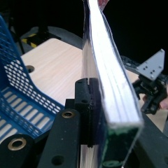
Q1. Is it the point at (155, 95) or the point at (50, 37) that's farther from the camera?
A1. The point at (50, 37).

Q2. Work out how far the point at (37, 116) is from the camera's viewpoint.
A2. 0.454 metres.

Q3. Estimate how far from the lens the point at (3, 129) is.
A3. 0.416 metres.

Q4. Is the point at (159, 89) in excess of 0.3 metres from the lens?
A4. Yes.

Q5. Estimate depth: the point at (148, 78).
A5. 0.361 metres.

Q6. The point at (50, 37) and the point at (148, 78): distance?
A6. 1.721 metres.

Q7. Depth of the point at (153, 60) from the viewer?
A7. 0.373 metres.

